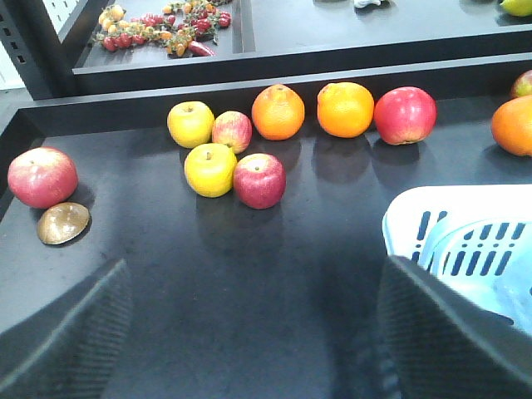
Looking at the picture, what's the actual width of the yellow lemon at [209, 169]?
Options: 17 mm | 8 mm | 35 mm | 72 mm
72 mm
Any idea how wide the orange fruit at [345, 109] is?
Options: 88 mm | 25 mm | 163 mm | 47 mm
88 mm
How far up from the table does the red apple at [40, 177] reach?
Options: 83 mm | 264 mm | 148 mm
83 mm
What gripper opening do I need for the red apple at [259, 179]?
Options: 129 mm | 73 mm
73 mm
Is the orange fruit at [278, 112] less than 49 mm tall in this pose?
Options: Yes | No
No
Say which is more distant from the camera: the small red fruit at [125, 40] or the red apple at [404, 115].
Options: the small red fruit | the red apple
the small red fruit
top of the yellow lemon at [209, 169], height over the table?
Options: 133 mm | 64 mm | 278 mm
64 mm
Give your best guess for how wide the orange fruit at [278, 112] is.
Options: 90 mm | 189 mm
90 mm
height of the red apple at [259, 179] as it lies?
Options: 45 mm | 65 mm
65 mm
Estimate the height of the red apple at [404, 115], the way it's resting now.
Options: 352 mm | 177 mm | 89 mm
89 mm
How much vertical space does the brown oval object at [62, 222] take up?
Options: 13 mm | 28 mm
28 mm
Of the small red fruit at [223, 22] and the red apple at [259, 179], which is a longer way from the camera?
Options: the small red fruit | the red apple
the small red fruit
